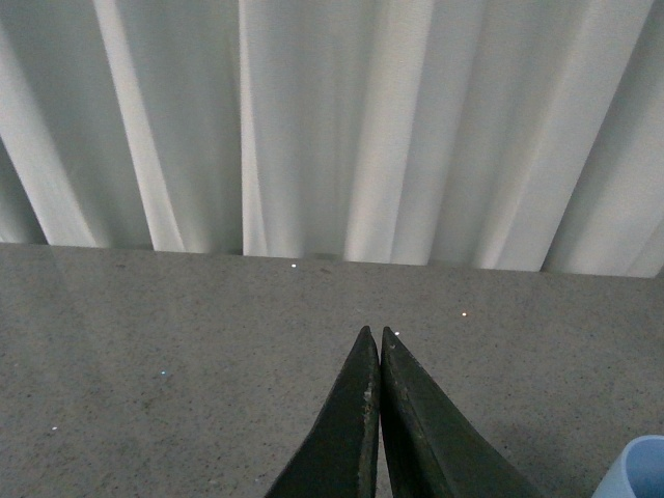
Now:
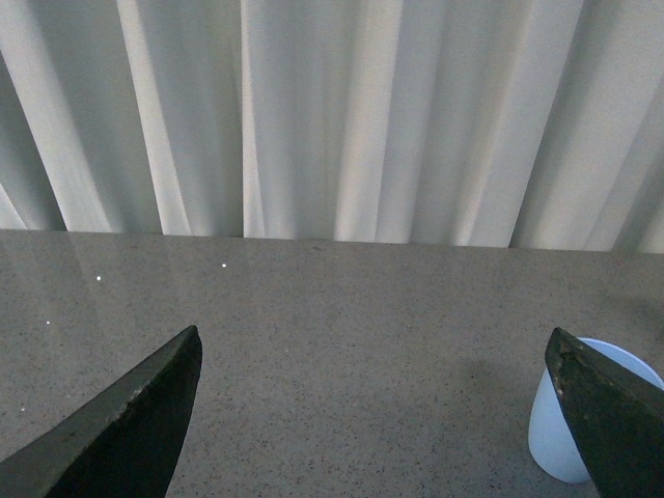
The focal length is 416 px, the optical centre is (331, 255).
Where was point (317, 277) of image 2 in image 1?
[325, 308]
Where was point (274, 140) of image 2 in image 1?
[277, 151]
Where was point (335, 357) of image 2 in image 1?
hidden
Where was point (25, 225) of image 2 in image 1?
[1, 237]
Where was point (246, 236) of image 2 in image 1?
[246, 254]
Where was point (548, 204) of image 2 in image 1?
[589, 226]
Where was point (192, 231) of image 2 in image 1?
[186, 248]
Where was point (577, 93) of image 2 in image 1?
[636, 101]
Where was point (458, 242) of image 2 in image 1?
[483, 265]
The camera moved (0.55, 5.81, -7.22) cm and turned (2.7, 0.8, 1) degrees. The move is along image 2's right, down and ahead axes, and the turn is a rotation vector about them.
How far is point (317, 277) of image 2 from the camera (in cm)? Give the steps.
Match in image 1: (325, 308)
Lens distortion: small
Corrected for the turn = (325, 308) rotated by (-2.7, -0.8, -1) degrees = (320, 328)
Parallax in y = 328 - 277 = 51 px
Pixels from centre = 328 - 255 = 73 px
Depth = (focal length * move down - pixels from centre * move ahead) / parallax = (416 * 5.81 - 73 * (-7.22)) / 51 = (2416.96 - (-527.06)) / 51 = 2944.02 / 51 = 57.7 cm
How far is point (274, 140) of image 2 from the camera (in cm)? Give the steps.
Match in image 1: (277, 151)
Lens distortion: small
Corrected for the turn = (277, 151) rotated by (-2.7, -0.8, -1) degrees = (270, 172)
Parallax in y = 172 - 140 = 32 px
Pixels from centre = 172 - 255 = -83 px
Depth = (focal length * move down - pixels from centre * move ahead) / parallax = (416 * 5.81 - (-83) * (-7.22)) / 32 = (2416.96 - 599.26) / 32 = 1817.7 / 32 = 56.8 cm
